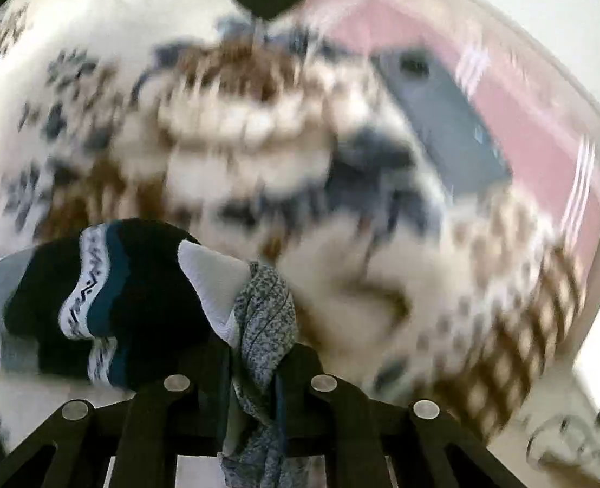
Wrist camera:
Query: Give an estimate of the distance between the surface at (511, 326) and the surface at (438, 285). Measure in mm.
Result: 47 mm
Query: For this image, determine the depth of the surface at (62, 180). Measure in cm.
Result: 15.0 cm
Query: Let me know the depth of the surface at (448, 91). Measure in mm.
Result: 158 mm
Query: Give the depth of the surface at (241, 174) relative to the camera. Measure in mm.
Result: 149 mm
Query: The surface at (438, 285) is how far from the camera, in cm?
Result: 13.6 cm
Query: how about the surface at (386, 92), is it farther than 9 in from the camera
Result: no
